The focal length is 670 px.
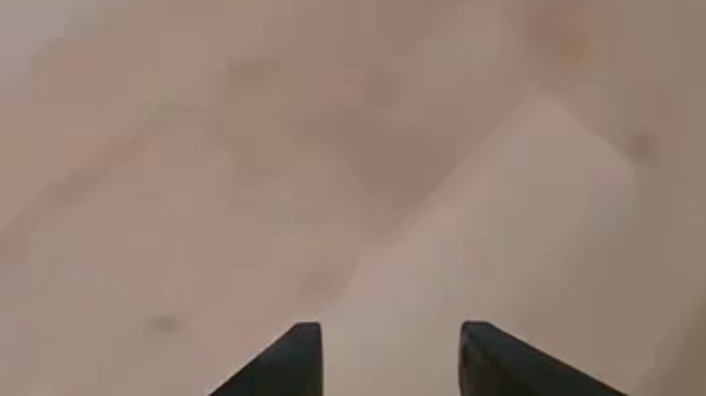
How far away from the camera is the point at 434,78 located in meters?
0.255

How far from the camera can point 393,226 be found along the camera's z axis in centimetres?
23.1

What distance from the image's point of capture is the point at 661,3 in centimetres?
27.9

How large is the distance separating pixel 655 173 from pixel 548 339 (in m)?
0.077

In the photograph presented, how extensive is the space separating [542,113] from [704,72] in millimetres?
70

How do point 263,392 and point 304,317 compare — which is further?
point 304,317

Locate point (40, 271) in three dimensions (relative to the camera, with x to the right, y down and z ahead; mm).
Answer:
(-103, 24, 214)

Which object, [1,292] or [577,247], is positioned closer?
[1,292]

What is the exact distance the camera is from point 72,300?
21.1 cm

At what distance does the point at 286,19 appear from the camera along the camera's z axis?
26.0 centimetres

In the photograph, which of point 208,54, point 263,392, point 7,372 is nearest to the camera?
point 263,392

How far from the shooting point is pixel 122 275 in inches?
8.49

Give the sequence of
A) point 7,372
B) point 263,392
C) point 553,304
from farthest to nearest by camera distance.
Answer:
point 553,304 → point 7,372 → point 263,392

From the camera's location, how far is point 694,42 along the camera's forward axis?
272mm

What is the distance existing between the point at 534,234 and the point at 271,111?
10.3cm

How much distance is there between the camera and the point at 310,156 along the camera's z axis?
238 mm

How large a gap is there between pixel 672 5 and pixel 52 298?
26.1cm

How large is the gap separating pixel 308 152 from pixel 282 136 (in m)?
0.012

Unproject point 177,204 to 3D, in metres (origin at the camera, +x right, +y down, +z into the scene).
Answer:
(-0.060, 0.002, 0.227)

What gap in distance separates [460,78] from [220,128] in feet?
0.301

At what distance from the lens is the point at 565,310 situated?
0.735 ft

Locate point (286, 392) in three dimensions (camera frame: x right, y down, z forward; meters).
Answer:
(-0.008, 0.023, 0.077)
